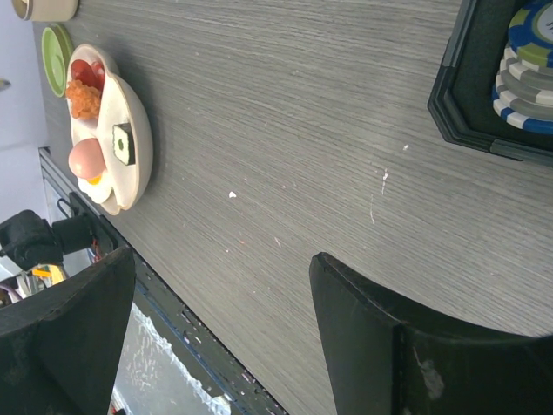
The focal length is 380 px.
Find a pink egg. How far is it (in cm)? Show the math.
Location: (85, 154)
Opposite edges: (80, 141), (91, 178)
Size in the image = √((91 − 80)² + (178 − 141)²) = 39 px
Real size ≈ 4.9 cm
Distance = focal length × real size ÷ size in the image = 380 × 4.9 ÷ 39 = 47.7 cm
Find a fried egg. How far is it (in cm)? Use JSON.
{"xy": [96, 187], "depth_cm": 52.7}
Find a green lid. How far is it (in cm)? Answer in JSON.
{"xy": [55, 38], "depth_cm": 57.1}
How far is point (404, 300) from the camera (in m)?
0.094
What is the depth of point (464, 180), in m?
0.197
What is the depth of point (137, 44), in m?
0.418
